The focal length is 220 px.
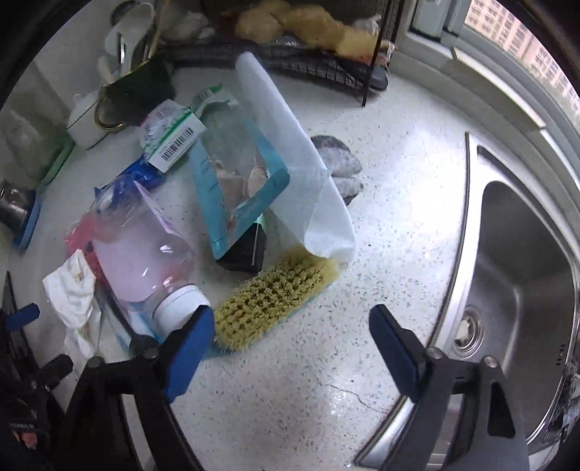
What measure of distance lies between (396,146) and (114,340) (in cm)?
39.7

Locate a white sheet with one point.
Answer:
[290,145]

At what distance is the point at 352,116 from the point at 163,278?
0.922 ft

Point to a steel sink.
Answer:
[525, 254]

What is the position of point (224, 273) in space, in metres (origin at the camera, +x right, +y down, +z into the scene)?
(-0.058, 0.025, 0.188)

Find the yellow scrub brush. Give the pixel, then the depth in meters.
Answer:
[272,294], 0.153 meters

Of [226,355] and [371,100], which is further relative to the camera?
[371,100]

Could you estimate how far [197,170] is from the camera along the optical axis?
0.603ft

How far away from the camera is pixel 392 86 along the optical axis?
27.8 cm

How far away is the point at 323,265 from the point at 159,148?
0.656 ft

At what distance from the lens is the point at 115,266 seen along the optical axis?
0.476ft

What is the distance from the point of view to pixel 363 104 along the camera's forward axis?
0.25 meters

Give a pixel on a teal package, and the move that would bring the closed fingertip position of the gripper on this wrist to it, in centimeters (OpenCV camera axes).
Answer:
(236, 181), offset (-4.4, -8.6, 3.4)

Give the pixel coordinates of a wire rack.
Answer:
(308, 62)

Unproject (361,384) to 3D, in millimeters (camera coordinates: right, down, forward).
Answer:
(61, 119, 156)

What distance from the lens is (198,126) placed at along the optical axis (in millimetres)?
196

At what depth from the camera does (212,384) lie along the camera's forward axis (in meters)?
0.16

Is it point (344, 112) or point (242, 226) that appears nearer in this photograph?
point (242, 226)

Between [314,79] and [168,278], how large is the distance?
1.116ft

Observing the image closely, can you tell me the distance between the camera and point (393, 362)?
78mm

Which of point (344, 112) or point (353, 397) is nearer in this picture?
point (353, 397)

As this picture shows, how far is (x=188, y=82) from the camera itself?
28.1 cm
